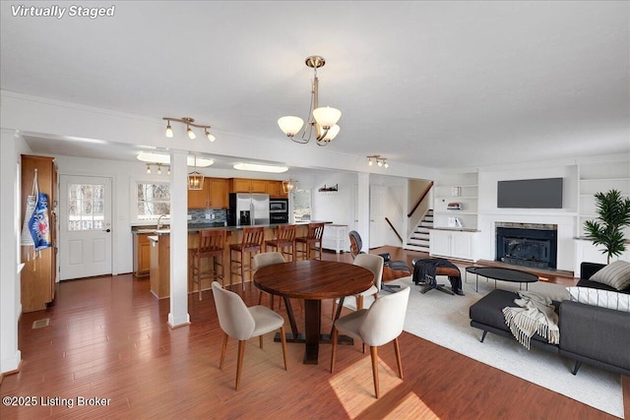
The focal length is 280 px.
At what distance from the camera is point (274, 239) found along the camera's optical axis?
5539 mm

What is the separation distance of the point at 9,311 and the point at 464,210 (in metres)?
8.37

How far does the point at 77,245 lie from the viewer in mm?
5387

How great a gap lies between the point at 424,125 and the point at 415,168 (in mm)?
3752

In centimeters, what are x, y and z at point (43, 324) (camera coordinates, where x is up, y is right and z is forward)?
(-137, -325, 339)

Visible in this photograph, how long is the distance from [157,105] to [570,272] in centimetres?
779

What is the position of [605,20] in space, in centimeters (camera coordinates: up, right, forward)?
(103, 157, 153)

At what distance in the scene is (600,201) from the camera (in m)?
5.25

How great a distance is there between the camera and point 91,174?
18.0ft

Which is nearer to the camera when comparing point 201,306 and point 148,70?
point 148,70

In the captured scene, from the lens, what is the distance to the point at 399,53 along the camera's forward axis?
186 cm

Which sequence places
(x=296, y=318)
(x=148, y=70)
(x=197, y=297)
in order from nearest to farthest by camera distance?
1. (x=148, y=70)
2. (x=296, y=318)
3. (x=197, y=297)

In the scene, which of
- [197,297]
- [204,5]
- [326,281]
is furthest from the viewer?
[197,297]

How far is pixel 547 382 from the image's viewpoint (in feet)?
7.52

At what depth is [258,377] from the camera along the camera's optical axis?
2361 millimetres

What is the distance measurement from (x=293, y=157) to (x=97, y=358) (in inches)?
132

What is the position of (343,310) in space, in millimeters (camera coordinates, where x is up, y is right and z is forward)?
(-1356, 379, 3824)

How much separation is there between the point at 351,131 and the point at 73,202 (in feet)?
17.7

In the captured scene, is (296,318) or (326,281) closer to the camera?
(326,281)

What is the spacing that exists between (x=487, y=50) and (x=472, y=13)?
0.48m

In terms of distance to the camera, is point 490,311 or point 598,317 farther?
point 490,311

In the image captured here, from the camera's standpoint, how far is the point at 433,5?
1402 mm

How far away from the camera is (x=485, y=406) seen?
202 cm
